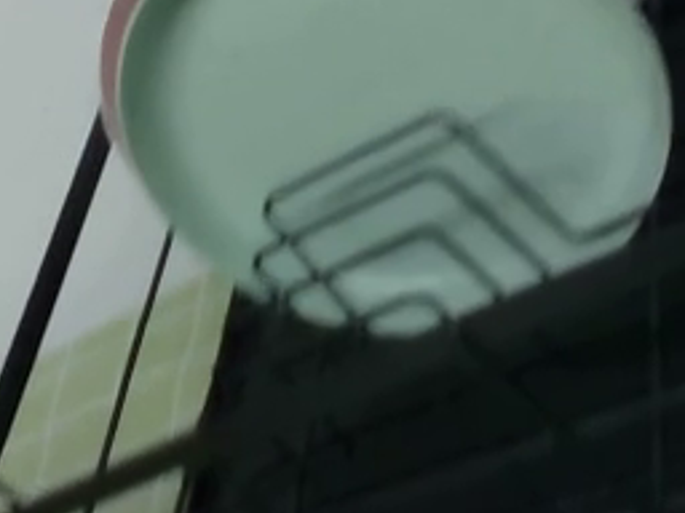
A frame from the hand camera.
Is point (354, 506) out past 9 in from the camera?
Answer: yep
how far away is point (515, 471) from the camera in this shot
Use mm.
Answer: around 543 mm
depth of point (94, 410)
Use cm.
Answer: around 80.6 cm
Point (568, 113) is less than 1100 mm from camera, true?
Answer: yep
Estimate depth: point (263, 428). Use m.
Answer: around 0.474 m
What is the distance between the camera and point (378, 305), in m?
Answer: around 0.616 m
